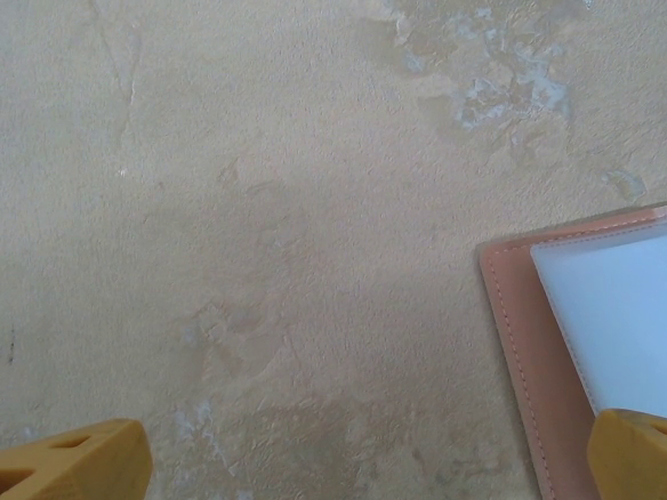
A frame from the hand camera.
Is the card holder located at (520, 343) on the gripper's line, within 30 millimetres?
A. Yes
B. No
B
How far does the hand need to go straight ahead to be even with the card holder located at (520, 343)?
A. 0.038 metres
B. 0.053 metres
B
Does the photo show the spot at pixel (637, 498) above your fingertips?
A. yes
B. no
B
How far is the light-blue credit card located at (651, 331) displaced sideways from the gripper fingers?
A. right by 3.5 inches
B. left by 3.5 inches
A
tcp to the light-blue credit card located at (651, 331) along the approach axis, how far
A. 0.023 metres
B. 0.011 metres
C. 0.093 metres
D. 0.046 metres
D
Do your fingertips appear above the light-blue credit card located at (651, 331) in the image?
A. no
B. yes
A
